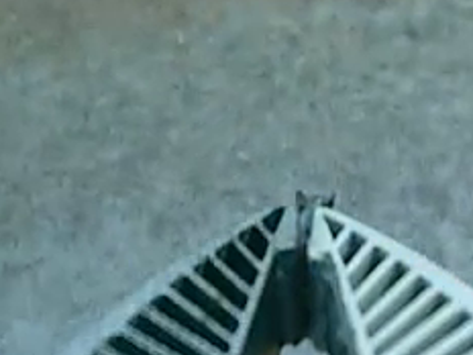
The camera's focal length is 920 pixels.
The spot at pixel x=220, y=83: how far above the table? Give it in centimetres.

0.0 cm

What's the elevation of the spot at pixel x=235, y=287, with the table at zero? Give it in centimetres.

13.6 cm

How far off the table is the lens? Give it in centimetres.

22.7 cm

